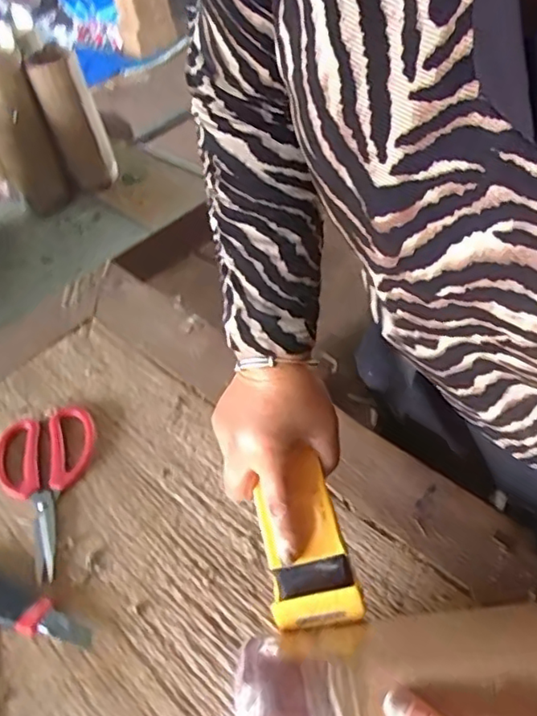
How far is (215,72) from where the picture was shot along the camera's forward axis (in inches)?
14.04

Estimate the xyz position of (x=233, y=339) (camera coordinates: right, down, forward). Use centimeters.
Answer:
(-2.7, -1.5, 45.2)

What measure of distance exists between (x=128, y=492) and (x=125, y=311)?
27.1 cm

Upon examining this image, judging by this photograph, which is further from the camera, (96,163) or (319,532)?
(96,163)

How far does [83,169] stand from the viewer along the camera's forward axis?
1321 millimetres

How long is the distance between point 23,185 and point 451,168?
1.31 meters

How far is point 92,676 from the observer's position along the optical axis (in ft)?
1.67

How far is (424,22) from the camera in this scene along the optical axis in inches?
7.07

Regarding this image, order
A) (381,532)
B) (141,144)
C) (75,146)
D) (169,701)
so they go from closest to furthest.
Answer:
1. (169,701)
2. (381,532)
3. (75,146)
4. (141,144)

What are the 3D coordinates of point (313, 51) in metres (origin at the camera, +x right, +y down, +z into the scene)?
(0.017, -0.119, 0.220)

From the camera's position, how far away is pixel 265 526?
454mm

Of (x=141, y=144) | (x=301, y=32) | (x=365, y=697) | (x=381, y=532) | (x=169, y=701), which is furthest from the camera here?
(x=141, y=144)

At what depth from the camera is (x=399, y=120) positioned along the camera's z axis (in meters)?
0.21

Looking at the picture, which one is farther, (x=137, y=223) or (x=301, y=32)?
(x=137, y=223)

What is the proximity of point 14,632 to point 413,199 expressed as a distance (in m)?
0.50

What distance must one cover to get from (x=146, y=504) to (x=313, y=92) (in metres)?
0.48

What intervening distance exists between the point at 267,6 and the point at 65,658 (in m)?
0.51

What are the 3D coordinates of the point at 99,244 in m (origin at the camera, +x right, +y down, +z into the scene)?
(-0.372, -0.249, 1.271)

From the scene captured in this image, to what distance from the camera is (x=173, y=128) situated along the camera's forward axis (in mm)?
1531

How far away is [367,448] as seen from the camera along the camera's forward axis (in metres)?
0.62

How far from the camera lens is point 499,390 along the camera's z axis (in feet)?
1.01

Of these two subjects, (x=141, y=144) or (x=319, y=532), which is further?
(x=141, y=144)

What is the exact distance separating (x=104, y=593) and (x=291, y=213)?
382mm
